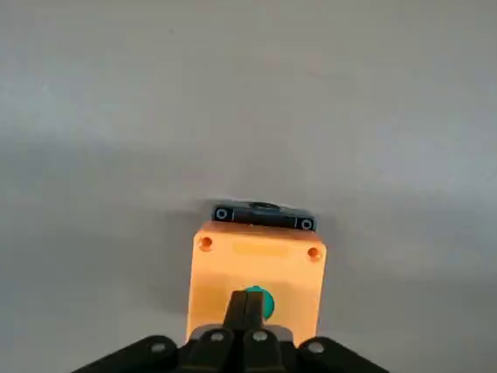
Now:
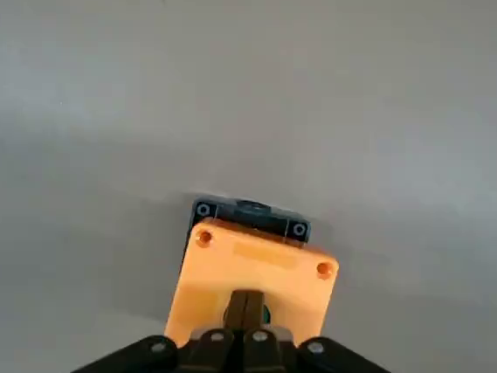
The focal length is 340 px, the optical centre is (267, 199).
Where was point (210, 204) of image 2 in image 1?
[227, 209]
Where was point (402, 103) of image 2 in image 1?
[391, 101]
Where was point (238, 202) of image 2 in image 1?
[250, 204]
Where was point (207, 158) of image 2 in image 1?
[217, 166]
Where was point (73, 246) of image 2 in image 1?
[104, 255]
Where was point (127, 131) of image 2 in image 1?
[144, 147]
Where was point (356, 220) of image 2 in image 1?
[357, 211]
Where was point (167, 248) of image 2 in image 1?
[188, 250]
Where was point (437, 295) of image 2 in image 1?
[436, 274]
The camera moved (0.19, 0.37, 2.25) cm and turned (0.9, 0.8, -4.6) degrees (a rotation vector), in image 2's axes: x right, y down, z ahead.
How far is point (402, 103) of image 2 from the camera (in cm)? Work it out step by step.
Match in image 1: (391, 101)
Lens distortion: small
With the camera's turn undone = (391, 101) rotated by (-0.9, -0.8, 4.6) degrees = (392, 117)
Shift in y = 117 − 103 = 14 px
Pixels from centre = 117 − 199 = -82 px
Depth = (focal length × move down − pixels from centre × move ahead) / shift = (340 × 0.37 − (-82) × 2.25) / 14 = (125.8 − (-184.5)) / 14 = 310.3 / 14 = 22.2 cm
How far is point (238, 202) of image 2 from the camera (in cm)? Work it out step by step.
Match in image 1: (250, 204)
Lens distortion: small
With the camera's turn undone = (250, 204) rotated by (-0.9, -0.8, 4.6) degrees = (245, 208)
Shift in x = 245 − 238 = 7 px, too small to triangulate
Depth ≈ 21.8 cm
